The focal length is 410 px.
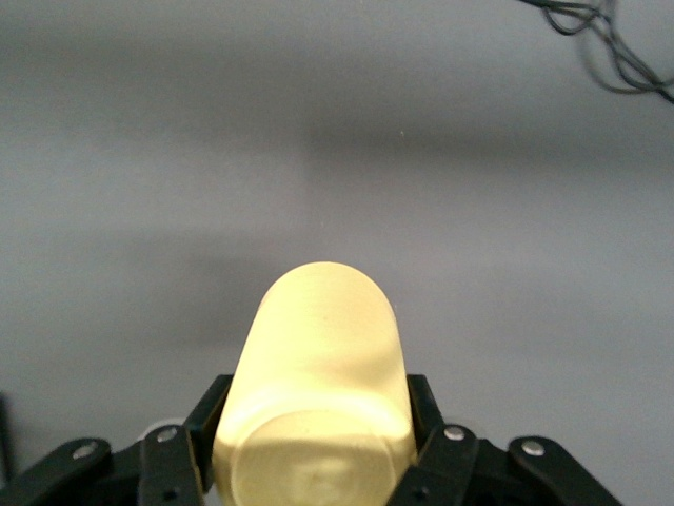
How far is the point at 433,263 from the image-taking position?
385 millimetres

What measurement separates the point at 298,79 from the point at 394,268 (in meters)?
0.191

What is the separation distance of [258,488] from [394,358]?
0.188 ft

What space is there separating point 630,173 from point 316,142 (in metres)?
0.287

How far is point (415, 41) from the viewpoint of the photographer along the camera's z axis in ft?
1.147

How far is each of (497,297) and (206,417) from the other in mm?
328

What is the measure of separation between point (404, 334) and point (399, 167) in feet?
0.527

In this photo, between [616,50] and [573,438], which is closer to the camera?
[616,50]

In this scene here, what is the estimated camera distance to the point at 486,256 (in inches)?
15.10

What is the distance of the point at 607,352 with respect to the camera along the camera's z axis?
15.76 inches

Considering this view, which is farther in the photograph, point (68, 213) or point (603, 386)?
point (603, 386)

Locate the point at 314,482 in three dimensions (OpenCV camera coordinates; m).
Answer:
(-0.007, 0.064, 0.115)

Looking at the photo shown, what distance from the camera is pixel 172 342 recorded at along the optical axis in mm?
403

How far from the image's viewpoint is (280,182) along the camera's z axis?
0.373 meters

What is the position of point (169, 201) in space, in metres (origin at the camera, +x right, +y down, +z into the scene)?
(-0.159, -0.049, 0.377)

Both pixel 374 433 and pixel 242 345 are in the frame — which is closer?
pixel 374 433

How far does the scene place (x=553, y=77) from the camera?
1.161 feet

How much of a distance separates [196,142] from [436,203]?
8.87 inches

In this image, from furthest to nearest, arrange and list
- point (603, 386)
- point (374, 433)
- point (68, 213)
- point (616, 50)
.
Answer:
point (603, 386)
point (68, 213)
point (616, 50)
point (374, 433)

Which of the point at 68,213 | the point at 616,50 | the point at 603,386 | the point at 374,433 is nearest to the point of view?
the point at 374,433

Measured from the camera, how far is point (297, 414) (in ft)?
0.363

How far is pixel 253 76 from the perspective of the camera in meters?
0.356

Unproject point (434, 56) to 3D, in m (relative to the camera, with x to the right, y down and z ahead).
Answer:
(0.082, -0.172, 0.352)
